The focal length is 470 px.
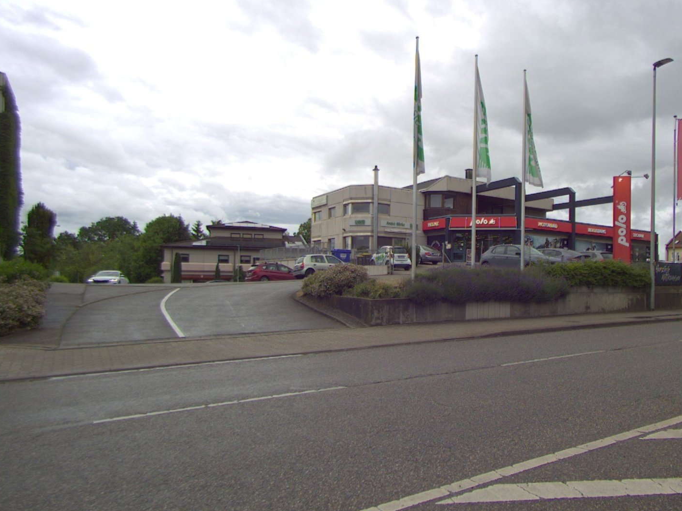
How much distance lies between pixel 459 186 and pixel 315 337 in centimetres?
3504

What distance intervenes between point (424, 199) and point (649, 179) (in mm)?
25152

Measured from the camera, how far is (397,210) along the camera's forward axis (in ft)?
139

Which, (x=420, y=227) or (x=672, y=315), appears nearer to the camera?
(x=672, y=315)

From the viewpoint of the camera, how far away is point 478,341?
10.1m

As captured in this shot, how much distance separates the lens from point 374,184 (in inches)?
1611

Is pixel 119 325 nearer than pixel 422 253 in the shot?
Yes

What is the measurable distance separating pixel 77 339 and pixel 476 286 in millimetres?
10532

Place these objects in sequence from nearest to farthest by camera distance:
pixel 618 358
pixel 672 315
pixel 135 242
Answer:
pixel 618 358
pixel 672 315
pixel 135 242

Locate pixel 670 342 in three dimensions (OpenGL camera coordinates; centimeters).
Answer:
(701, -177, -940)

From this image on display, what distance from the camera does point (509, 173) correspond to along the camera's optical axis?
3900cm

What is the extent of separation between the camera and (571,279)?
668 inches

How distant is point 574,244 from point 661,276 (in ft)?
78.0

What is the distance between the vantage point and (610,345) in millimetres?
9106

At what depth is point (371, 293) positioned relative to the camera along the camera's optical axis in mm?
13626

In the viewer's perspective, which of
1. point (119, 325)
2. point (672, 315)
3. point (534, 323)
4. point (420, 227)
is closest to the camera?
point (119, 325)

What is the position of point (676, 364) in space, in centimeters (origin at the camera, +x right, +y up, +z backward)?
(534, -166, -701)

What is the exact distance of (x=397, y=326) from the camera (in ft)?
40.0

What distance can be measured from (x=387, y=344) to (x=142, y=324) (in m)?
6.05

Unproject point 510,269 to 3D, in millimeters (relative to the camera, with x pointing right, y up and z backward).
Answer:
(5818, -465, -15803)

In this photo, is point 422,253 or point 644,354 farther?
point 422,253

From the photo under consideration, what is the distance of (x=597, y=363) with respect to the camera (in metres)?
7.40

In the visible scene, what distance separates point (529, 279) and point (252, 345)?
10.0 meters
